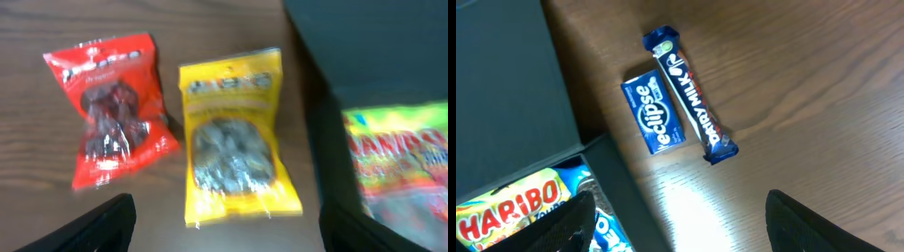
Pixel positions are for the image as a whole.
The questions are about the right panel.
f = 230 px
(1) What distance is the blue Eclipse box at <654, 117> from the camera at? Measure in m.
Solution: 0.223
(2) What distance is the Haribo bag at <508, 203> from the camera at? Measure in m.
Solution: 0.234
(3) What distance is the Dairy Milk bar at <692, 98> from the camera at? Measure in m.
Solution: 0.215
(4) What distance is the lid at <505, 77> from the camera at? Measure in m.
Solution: 0.190
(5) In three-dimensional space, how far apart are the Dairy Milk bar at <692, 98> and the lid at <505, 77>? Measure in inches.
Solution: 6.4
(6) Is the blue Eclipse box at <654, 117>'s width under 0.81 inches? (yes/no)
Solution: No
